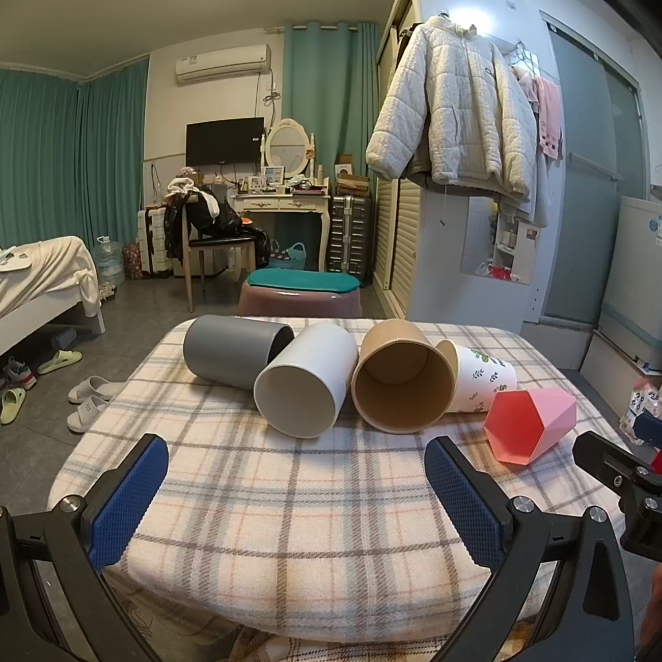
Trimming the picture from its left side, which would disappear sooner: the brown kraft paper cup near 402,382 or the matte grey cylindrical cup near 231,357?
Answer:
The matte grey cylindrical cup
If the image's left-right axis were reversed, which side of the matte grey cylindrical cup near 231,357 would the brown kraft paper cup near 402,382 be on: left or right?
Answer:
Left
